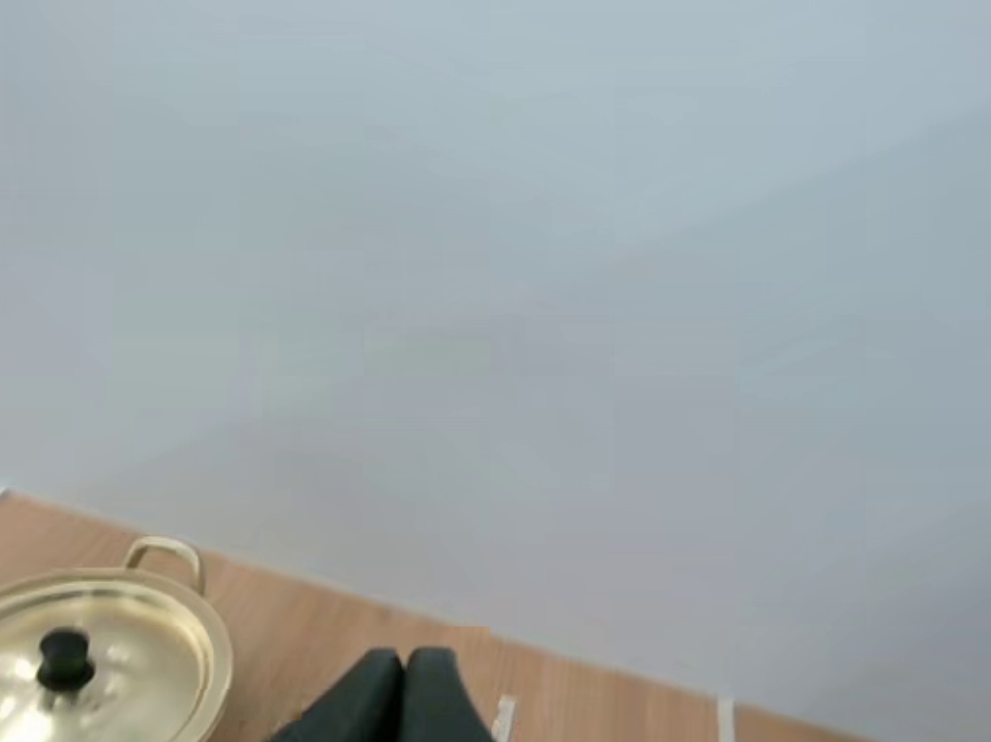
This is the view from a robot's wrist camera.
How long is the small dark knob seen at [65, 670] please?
It measures roughly 3.3 cm.
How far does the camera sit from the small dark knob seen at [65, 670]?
Somewhere near 39.8 cm.
